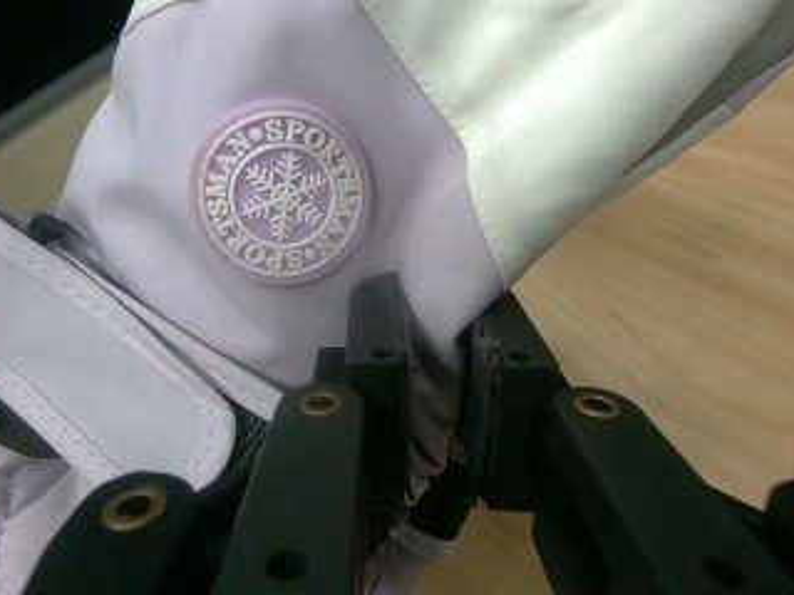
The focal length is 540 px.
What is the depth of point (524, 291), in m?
0.281
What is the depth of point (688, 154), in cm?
31.0
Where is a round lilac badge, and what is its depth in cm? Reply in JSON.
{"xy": [284, 189], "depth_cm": 8.9}
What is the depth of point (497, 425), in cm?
7.7
